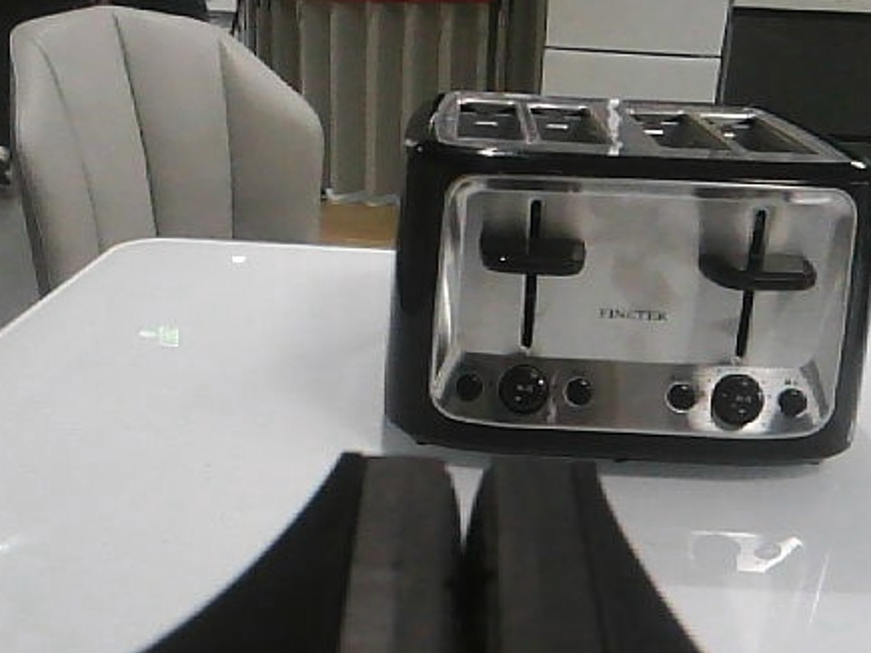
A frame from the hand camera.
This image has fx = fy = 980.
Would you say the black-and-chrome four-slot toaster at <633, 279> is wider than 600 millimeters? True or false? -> False.
